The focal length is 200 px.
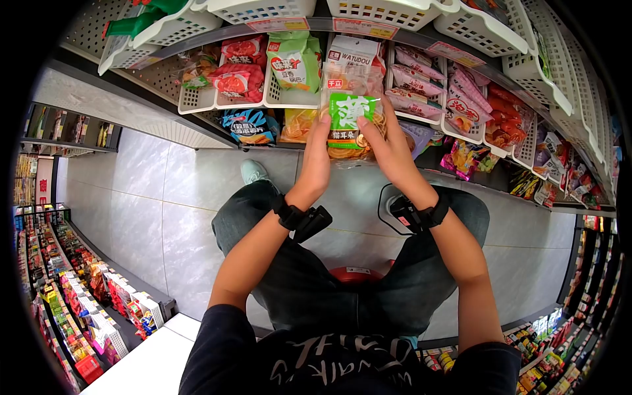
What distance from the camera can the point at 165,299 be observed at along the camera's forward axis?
894mm

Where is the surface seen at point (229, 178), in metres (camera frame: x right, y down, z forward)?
(-0.460, -0.151, 0.873)

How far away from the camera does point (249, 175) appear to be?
789 mm

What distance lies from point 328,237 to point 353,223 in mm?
128

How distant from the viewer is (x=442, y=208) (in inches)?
10.49

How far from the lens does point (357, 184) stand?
0.909 meters

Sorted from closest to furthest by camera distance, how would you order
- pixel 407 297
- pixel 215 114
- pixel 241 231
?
1. pixel 241 231
2. pixel 407 297
3. pixel 215 114

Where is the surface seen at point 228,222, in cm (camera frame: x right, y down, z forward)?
(-17.9, 2.1, 33.6)

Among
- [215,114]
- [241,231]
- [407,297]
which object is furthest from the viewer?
[215,114]

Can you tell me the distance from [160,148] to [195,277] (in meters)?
0.809

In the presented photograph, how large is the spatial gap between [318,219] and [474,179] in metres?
0.764

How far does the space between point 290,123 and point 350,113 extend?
44.2 cm

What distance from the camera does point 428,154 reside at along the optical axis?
0.702 meters

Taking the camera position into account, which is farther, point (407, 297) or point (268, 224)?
point (407, 297)

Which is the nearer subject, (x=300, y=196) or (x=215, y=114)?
(x=300, y=196)

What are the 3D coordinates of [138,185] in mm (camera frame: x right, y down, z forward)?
(-1276, -169, 909)

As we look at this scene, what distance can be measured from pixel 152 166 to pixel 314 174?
50.20 inches

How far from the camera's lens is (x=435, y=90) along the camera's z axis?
0.303 meters

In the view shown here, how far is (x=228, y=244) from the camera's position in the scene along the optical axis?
1.113 feet

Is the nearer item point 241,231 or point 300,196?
point 300,196

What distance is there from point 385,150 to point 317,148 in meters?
0.088

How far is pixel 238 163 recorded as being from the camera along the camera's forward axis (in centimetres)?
87.5

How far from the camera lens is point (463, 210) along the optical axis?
1.102 feet
